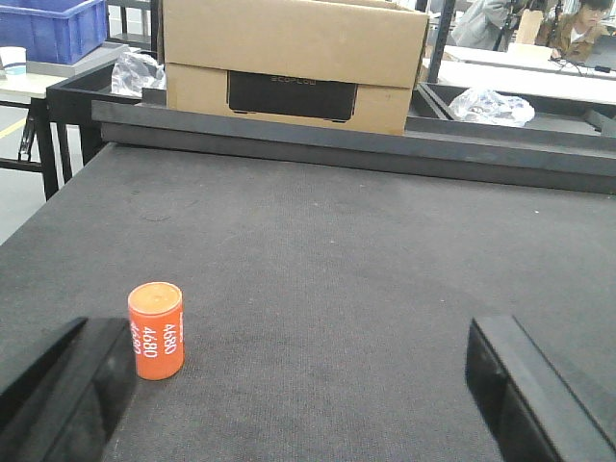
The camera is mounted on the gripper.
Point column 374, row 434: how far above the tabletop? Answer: around 0.0 cm
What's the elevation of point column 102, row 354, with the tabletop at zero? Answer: around 29.1 cm
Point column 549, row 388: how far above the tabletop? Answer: around 30.1 cm
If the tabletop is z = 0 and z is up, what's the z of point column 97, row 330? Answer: around 29.0 cm
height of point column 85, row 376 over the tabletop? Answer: around 29.2 cm
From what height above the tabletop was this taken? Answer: around 36.4 cm
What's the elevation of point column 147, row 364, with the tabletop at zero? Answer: around 2.4 cm
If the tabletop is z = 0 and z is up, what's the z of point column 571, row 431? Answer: around 30.2 cm
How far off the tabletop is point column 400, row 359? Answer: around 0.0 cm
